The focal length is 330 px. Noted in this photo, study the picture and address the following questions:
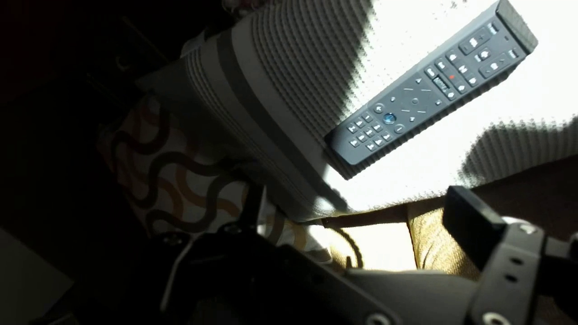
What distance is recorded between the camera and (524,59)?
25.7cm

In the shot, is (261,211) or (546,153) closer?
(261,211)

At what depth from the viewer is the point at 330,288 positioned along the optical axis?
81mm

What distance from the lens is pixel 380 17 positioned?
254 millimetres

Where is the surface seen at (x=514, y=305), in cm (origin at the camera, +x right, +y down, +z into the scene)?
(5.0, 3.2, 7.5)

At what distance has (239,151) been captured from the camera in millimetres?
399

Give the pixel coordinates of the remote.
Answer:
(431,90)

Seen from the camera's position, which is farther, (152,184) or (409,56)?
(152,184)

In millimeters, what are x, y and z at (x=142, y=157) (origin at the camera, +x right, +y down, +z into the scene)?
(-290, -13, 647)

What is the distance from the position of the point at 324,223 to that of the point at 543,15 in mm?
431

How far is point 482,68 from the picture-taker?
0.252m

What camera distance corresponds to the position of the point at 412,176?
365 millimetres

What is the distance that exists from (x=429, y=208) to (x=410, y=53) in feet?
1.127

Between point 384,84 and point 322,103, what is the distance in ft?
0.191

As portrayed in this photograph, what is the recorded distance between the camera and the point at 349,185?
1.286ft

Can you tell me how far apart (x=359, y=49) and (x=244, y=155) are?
19.2 centimetres

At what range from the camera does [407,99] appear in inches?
11.20

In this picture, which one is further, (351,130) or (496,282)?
(351,130)
